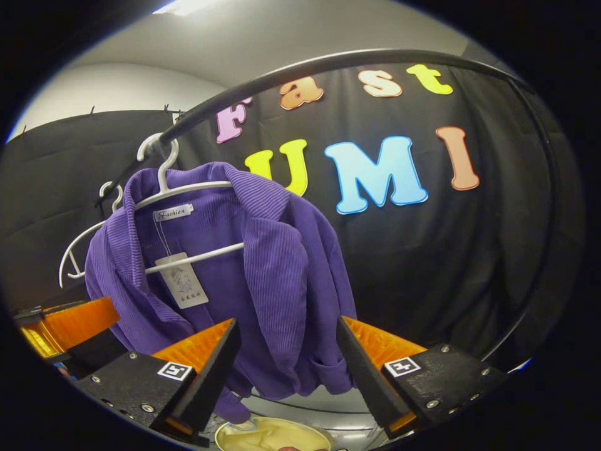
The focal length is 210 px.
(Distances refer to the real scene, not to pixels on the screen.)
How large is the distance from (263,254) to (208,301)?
137mm

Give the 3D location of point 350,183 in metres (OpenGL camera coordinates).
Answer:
(0.196, 0.185, -0.739)

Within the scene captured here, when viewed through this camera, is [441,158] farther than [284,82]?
Yes

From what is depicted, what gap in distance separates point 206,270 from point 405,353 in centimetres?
25.1

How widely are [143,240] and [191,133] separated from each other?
1.193 m

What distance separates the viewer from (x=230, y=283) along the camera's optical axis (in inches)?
10.11

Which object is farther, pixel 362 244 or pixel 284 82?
pixel 362 244

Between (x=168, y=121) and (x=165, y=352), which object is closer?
(x=165, y=352)

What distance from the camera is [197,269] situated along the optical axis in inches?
9.43

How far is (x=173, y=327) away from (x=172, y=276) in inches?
3.57

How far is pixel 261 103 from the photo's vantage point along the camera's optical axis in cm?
87.0

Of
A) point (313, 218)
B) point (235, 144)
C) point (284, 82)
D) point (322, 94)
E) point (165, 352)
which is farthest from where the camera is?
point (235, 144)

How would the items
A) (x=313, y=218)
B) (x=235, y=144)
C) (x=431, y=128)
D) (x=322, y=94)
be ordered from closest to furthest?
(x=313, y=218) < (x=431, y=128) < (x=322, y=94) < (x=235, y=144)

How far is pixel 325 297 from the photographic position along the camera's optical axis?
25.9 cm

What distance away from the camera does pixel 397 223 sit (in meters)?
0.700

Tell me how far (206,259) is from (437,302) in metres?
0.974

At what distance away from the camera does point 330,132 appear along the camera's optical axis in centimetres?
76.0

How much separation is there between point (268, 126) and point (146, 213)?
2.875ft

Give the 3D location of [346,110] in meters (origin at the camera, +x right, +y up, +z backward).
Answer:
(0.211, 0.569, -0.724)

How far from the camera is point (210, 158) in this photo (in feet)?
3.318

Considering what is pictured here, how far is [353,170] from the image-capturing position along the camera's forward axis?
0.729m

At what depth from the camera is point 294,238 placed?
0.709ft

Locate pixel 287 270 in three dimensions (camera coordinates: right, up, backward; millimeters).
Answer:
(-14, -56, -215)
